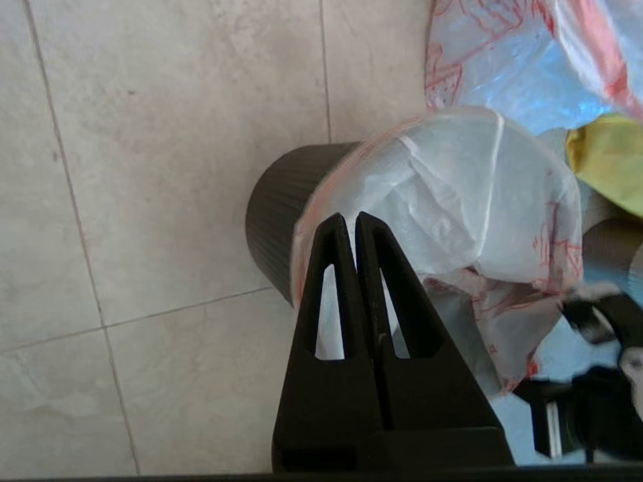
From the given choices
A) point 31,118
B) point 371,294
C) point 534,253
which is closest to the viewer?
point 371,294

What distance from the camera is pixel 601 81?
42.9cm

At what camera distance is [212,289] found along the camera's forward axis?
0.55 meters

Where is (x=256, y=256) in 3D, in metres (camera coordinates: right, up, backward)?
(-0.082, -0.018, -0.537)

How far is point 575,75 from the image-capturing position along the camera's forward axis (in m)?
0.48

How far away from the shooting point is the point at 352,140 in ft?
1.92

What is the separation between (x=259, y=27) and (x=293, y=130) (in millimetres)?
122

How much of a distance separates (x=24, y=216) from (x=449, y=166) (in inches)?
16.80

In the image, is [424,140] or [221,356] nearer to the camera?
[424,140]

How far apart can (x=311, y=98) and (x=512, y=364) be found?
37.9 cm

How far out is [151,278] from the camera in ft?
1.69

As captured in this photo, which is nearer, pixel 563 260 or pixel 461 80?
pixel 563 260

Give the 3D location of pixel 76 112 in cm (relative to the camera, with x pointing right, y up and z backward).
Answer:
(-26.2, 13.7, -46.1)

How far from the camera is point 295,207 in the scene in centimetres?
41.5

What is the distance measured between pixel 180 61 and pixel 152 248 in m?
0.21

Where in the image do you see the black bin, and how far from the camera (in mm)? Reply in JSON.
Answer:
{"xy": [274, 209], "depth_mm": 461}

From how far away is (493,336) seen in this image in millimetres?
389

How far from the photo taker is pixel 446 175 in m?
0.32
